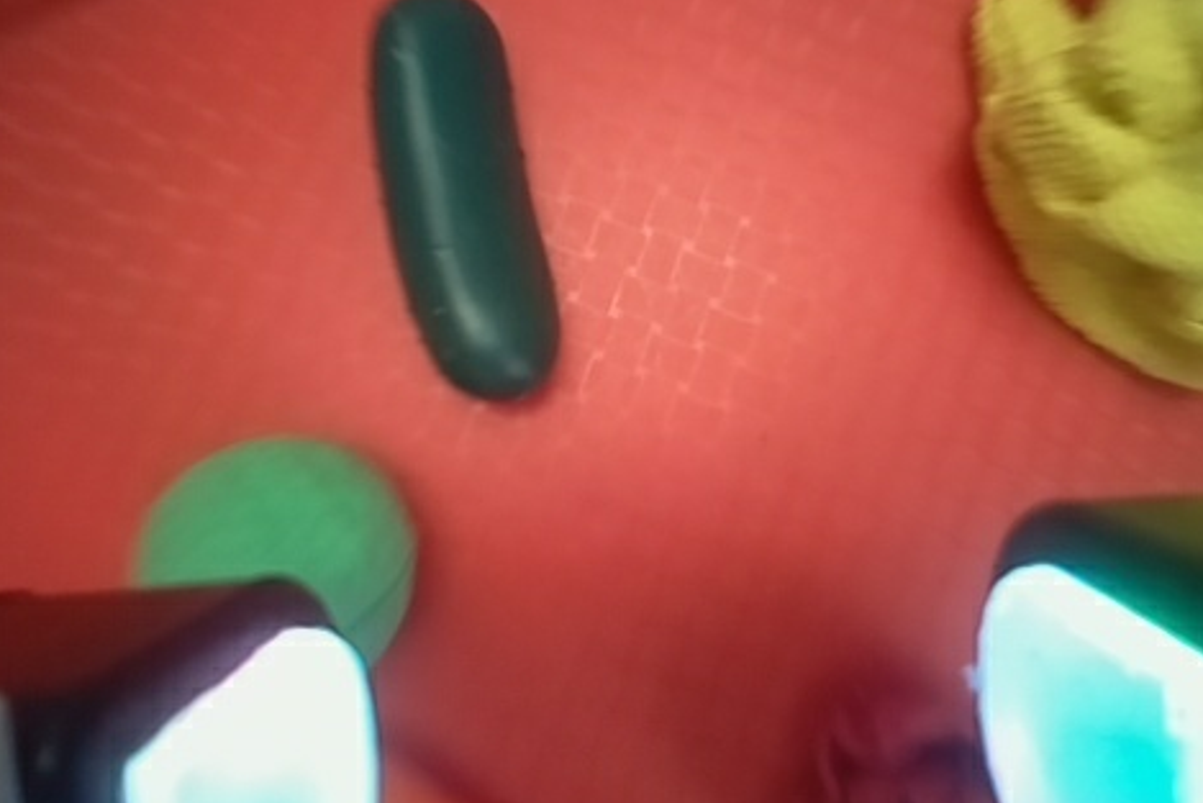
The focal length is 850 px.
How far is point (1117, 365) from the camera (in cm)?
16.0
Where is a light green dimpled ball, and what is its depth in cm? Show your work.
Pixel: (296, 509)
Endpoints: (167, 490), (412, 574)
Size in the image = √((412 - 167)² + (574 - 490)²) = 259 px
True size ≈ 3.7 cm
Distance = focal length · true size / size in the image = 850 · 3.7 / 259 = 12.1 cm
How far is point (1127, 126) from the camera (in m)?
0.12
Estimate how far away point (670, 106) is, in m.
0.16
